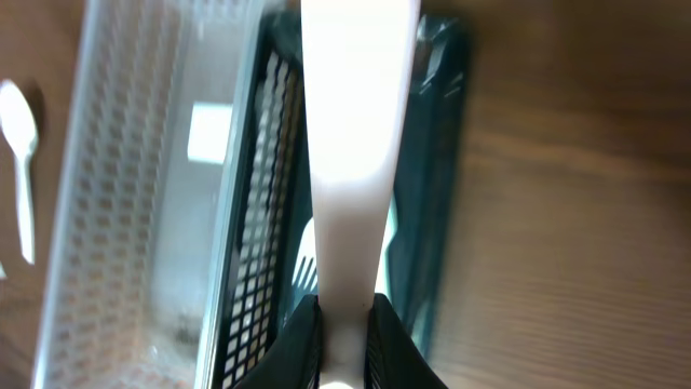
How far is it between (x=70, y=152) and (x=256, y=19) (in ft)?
0.49

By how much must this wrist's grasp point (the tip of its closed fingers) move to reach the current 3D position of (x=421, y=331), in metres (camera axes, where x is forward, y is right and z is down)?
(0.174, 0.061, 0.071)

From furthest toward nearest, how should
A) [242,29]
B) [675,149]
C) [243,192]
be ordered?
[242,29] → [675,149] → [243,192]

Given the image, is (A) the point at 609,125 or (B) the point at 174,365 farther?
(B) the point at 174,365

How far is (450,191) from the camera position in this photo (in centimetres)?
26.6

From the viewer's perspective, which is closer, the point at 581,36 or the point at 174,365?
the point at 581,36

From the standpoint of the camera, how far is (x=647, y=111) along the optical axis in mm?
242

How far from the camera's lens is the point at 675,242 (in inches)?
9.34

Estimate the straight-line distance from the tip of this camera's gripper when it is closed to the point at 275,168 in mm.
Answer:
170

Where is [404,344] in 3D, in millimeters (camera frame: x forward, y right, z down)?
(68, 12, 29)

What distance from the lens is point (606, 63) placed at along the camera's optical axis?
9.74 inches

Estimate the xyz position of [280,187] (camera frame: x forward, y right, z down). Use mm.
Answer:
(262, -46, -4)

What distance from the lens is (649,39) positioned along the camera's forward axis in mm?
242

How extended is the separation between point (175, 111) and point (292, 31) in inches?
6.02

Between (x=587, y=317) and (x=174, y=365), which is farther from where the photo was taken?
(x=174, y=365)

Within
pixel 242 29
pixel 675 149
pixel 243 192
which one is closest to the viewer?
pixel 243 192

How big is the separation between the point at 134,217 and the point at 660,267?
392mm

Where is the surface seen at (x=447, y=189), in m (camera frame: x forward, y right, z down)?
(0.267, 0.080, -0.002)

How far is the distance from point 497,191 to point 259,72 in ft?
0.61

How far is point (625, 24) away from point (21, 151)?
53.3 centimetres

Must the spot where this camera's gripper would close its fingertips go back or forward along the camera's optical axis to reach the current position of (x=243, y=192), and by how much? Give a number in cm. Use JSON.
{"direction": "forward", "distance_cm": 11.8}

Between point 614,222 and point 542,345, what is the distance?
102mm

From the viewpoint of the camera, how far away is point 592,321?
0.25 meters

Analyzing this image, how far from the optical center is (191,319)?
1.002ft

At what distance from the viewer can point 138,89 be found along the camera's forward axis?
269mm

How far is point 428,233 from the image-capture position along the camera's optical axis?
0.881 ft

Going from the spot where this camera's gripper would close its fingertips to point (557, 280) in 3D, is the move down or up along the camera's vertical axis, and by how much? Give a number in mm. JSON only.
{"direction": "down", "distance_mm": 28}
